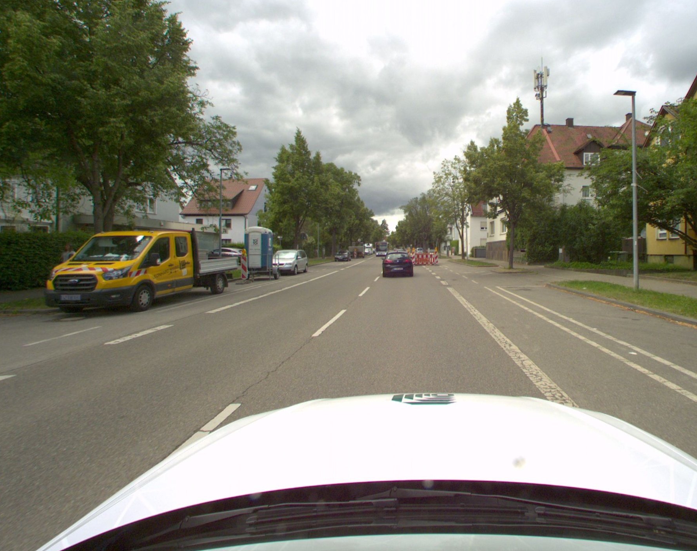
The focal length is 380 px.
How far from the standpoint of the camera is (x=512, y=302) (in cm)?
995

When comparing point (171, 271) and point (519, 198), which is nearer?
point (171, 271)

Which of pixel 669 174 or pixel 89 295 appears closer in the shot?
pixel 89 295

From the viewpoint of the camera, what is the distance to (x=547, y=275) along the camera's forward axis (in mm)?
19100

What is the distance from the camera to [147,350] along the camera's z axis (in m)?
6.74

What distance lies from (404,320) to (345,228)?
178 ft

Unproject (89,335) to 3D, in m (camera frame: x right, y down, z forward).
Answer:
(-4.86, 1.09, 8.49)

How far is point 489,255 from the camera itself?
41.9m

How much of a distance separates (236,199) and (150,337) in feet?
180

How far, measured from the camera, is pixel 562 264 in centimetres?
2182

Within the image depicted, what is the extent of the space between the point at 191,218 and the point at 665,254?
58.0m

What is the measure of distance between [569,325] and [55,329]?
10.4 meters

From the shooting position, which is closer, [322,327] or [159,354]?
[159,354]

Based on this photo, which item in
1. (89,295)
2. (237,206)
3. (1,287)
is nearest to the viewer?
(89,295)

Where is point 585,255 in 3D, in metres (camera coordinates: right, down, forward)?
(14.43, -1.15, 20.96)

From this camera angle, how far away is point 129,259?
10871mm

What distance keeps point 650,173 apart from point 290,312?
1565 centimetres

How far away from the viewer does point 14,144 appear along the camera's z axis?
11.9 meters

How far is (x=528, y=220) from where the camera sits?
2427 centimetres

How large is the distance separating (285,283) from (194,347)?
12278mm

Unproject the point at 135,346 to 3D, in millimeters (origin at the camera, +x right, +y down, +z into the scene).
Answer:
(-3364, 1117, 7045)

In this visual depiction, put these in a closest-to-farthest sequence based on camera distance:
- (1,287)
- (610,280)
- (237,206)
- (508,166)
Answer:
(610,280) < (1,287) < (508,166) < (237,206)

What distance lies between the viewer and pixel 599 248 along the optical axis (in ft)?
68.2
